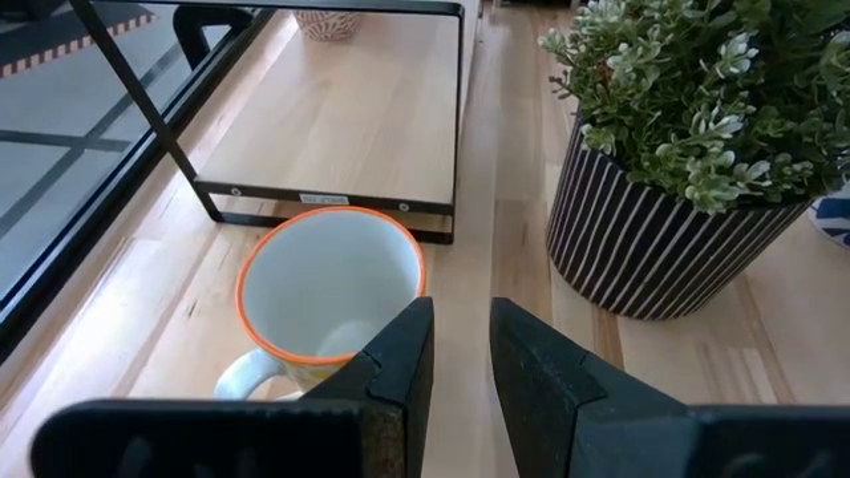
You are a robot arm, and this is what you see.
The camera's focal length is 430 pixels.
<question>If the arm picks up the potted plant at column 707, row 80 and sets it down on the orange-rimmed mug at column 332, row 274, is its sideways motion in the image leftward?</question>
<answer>yes</answer>
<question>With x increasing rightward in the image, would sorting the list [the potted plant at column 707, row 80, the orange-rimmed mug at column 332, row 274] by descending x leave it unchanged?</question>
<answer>yes</answer>
